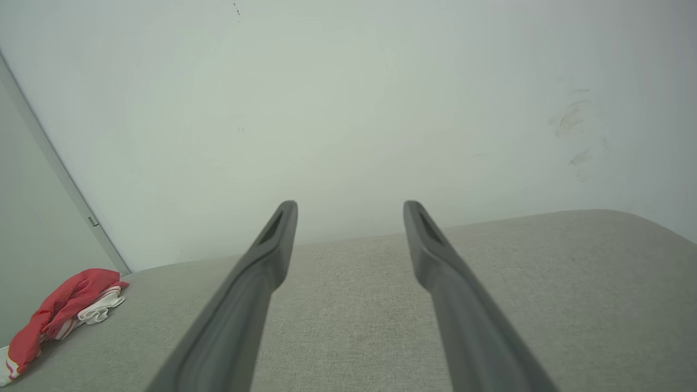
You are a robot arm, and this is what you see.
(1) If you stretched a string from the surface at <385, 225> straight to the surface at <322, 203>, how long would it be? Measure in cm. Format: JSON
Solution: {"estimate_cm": 17.4}
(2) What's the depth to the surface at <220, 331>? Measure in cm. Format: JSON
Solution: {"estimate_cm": 6.1}
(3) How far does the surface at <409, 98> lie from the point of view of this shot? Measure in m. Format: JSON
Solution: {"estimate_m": 0.578}
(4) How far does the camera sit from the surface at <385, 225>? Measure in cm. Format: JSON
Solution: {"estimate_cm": 69.3}
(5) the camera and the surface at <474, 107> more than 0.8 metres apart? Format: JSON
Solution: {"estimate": false}
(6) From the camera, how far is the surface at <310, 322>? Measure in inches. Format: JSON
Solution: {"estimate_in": 13.0}
